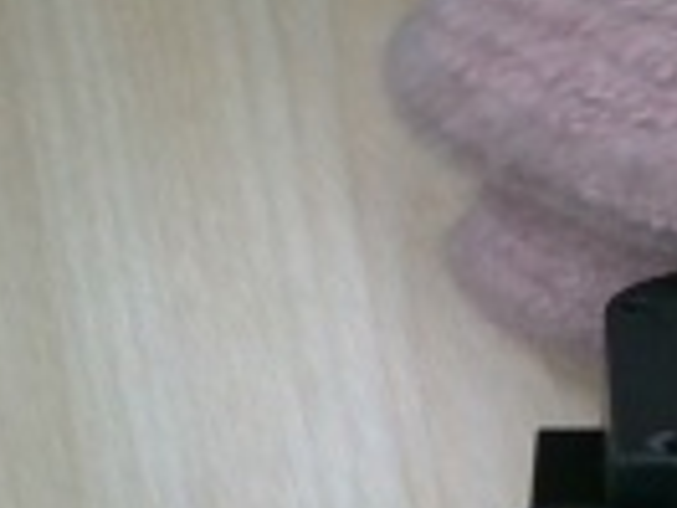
How far is the surface at (607, 479) from me, looking through this camera?
Answer: 2.8 inches
What's the distance from my viewpoint to the surface at (192, 500)?
Answer: 5.0 inches
Does the surface at (530, 423) appear deeper in the image than the surface at (248, 89)? Yes or no?
Answer: no
Is it the surface at (64, 228) or the surface at (376, 484) that's closer to the camera?
Answer: the surface at (376, 484)
Find the distance between the surface at (223, 161) and the camera.
Answer: 5.7 inches
Please estimate how far the surface at (64, 228) lies from the surface at (223, 161).
Answer: 0.9 inches
